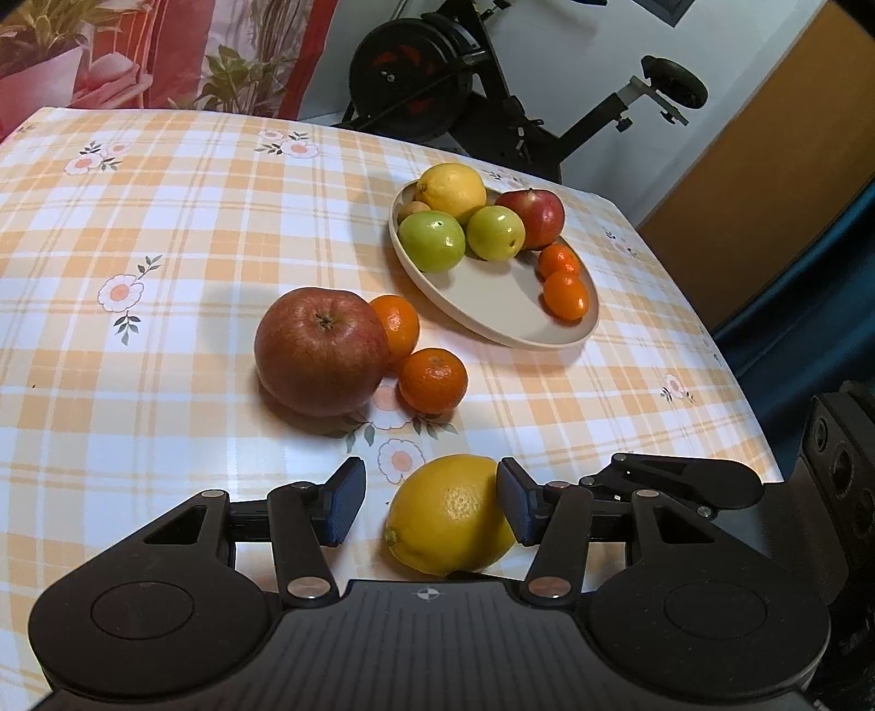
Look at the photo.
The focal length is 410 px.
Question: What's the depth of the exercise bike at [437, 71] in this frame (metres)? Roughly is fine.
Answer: roughly 1.02 metres

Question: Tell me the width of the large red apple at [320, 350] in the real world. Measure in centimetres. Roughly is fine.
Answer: roughly 6 centimetres

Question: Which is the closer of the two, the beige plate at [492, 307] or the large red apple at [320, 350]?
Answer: the large red apple

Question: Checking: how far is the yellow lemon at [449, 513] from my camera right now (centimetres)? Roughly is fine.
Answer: roughly 14 centimetres

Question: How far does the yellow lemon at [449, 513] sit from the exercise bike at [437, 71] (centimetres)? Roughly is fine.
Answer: roughly 132 centimetres

